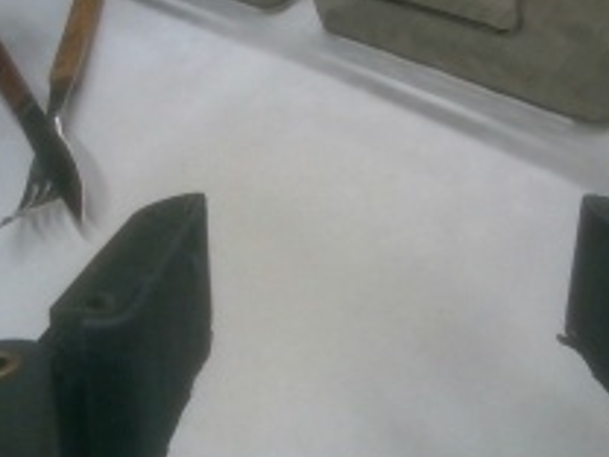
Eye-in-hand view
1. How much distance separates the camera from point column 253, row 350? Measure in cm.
about 20.6 centimetres
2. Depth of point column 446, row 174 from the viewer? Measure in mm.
about 227 millimetres
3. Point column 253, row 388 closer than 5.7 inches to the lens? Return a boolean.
false
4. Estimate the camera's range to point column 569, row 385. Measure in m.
about 0.170 metres
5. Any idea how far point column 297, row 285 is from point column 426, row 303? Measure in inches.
about 1.7 inches
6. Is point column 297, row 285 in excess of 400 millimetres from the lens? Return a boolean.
false
